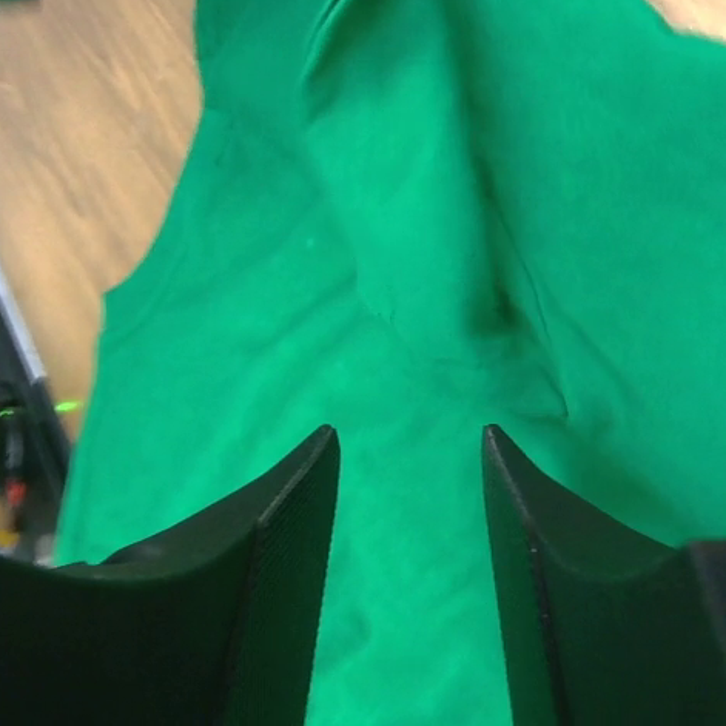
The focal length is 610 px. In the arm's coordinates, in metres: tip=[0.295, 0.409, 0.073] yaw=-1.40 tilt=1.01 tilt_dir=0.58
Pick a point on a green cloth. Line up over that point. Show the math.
Green cloth: pixel (538, 213)
Where the gripper would land: (504, 421)
Error right in the picture ≈ 0.016 m
Error up in the picture ≈ 0.063 m
Picture right, in the arm's axes = (cos(yaw), sin(yaw)) = (cos(-1.40), sin(-1.40)) = (0.170, -0.985)
Picture up, in the arm's axes = (-sin(yaw), cos(yaw)) = (0.985, 0.170)
Move = error right · picture right + error up · picture up = 0.016 · (0.170, -0.985) + 0.063 · (0.985, 0.170) = (0.065, -0.005) m
Goal = tip + move = (0.295, 0.409) + (0.065, -0.005) = (0.360, 0.404) m
Length of the move = √(0.065² + (-0.005)²) = 0.065 m
Lined up to begin with (within 0.02 m)? 0.065 ≥ 0.02, so no
